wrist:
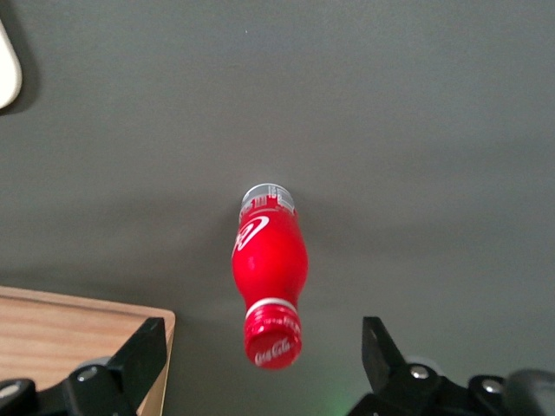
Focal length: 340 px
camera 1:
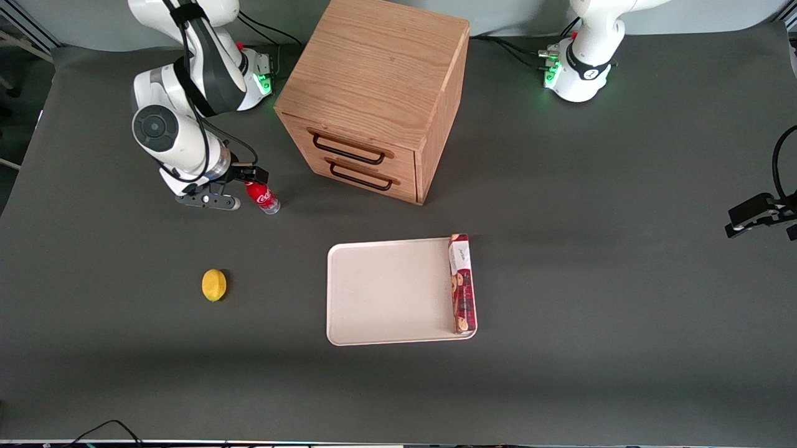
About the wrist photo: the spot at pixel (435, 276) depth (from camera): 14.5 inches
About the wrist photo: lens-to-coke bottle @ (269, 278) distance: 7.4 inches
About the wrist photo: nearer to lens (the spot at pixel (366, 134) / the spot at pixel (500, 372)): the spot at pixel (366, 134)
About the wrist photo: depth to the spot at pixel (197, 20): 10.7 inches
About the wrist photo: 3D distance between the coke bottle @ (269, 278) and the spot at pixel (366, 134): 7.3 inches
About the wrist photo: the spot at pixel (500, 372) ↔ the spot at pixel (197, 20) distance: 20.8 inches
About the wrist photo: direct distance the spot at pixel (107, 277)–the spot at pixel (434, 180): 13.6 inches
